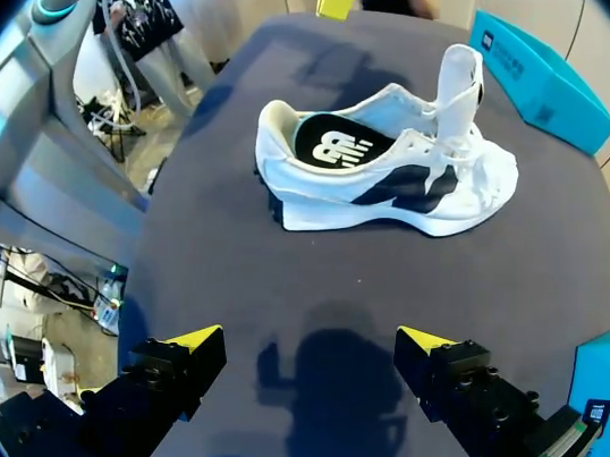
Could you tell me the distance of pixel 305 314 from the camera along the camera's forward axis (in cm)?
21.6

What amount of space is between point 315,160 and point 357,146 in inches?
1.69

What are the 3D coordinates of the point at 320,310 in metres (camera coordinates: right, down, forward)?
(0.014, 0.077, 0.216)

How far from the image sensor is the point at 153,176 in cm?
92.4

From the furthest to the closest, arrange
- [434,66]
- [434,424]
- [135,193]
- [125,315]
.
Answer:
[135,193] > [434,66] > [125,315] > [434,424]

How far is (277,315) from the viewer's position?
0.721ft

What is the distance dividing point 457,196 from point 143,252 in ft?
1.242

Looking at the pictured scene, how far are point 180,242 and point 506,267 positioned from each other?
1.285ft

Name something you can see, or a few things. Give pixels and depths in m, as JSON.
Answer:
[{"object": "white shoe", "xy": [386, 180], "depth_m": 0.173}]

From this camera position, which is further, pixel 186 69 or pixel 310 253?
pixel 186 69

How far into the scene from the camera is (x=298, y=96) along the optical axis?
1.138 ft

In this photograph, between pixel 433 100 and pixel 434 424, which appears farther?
pixel 433 100

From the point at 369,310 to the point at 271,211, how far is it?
0.486ft

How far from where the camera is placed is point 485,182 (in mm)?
177

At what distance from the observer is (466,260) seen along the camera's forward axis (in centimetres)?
21.0

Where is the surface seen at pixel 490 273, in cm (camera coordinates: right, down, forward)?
(20.2, 4.6, 19.9)

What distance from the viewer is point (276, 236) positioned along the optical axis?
0.831ft

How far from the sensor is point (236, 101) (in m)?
0.370
